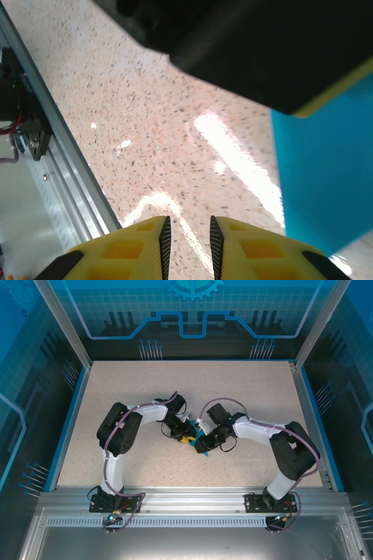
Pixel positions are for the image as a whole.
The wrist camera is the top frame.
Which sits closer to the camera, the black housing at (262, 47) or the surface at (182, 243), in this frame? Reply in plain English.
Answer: Depth-wise, of the black housing at (262, 47) and the surface at (182, 243), the nearer is the black housing at (262, 47).
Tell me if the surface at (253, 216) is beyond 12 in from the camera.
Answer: no
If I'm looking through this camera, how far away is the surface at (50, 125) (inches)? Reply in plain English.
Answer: The depth of the surface at (50, 125) is 12.2 in.
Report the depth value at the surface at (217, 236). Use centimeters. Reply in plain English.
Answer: Along the camera's viewing axis, the surface at (217, 236) is 7.4 cm out.
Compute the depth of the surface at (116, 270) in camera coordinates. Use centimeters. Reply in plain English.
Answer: The surface at (116, 270) lies at roughly 5.8 cm from the camera.
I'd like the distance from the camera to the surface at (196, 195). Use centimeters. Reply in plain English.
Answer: From the lens, the surface at (196, 195) is about 15.9 cm away.
